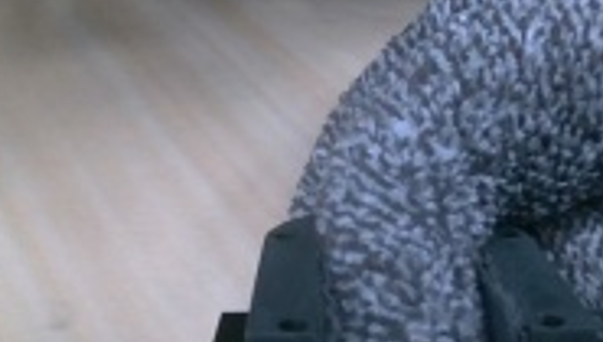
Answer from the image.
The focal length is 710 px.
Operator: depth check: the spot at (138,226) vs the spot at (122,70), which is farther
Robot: The spot at (122,70)
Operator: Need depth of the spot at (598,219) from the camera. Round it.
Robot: Approx. 4 inches
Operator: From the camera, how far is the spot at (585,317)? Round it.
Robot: Approx. 3 inches
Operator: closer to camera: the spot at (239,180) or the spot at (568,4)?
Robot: The spot at (568,4)
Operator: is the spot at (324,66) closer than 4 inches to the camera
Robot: No
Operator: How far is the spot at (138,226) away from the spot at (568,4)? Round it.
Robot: Approx. 4 inches
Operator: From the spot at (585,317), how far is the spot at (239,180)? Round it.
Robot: Approx. 3 inches
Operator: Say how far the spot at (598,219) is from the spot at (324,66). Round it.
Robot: Approx. 3 inches
